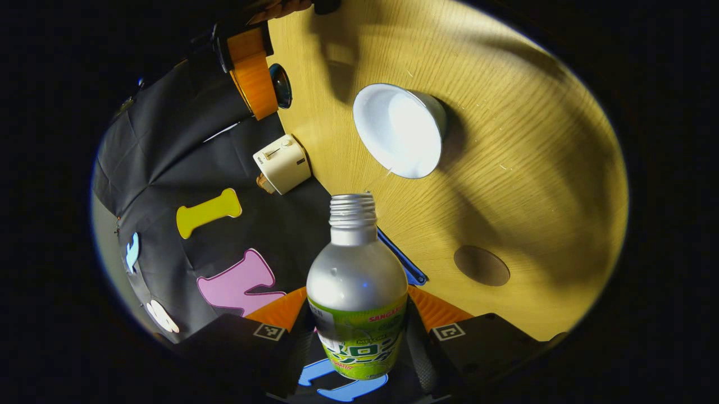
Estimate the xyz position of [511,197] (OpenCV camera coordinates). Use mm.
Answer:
(121, -7, 104)

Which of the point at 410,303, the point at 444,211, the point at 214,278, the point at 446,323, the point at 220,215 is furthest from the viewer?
the point at 220,215

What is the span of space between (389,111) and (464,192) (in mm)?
108

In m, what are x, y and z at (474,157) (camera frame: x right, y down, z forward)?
(0.090, -0.042, 0.114)

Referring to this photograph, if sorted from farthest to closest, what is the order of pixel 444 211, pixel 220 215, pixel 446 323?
pixel 220 215
pixel 444 211
pixel 446 323

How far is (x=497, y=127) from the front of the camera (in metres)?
0.079

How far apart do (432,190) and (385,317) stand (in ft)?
0.525

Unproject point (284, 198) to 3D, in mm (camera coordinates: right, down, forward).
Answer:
(-295, -28, 670)

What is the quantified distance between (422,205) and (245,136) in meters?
0.696

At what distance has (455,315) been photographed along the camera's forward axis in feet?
0.244

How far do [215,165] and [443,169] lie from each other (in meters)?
0.828

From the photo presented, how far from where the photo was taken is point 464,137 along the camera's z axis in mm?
109

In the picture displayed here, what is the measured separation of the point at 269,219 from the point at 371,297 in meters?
0.622

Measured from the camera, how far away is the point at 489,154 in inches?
3.92

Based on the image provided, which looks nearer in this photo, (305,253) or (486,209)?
(486,209)

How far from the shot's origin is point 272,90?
0.105m

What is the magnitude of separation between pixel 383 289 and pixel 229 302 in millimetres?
606

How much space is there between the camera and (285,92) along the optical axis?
0.392ft

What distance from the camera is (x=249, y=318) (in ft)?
0.212

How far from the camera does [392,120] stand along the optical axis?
12.5 cm

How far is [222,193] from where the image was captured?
58.9 centimetres

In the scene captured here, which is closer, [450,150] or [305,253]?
[450,150]

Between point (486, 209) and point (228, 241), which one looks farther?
point (228, 241)
